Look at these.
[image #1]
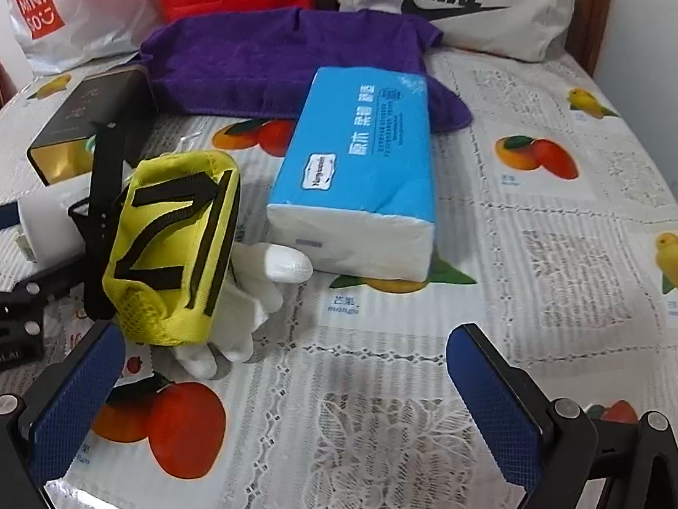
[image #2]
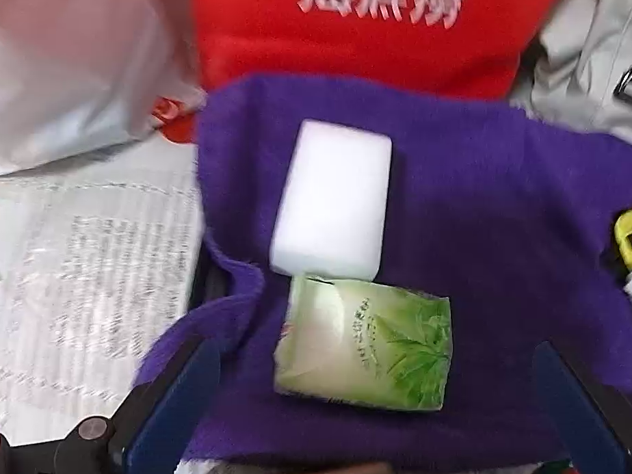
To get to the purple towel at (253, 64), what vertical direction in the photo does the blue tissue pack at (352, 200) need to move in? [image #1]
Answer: up
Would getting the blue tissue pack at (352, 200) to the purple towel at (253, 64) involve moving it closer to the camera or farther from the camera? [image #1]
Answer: farther
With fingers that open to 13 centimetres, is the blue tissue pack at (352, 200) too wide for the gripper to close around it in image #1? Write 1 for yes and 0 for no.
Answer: 0
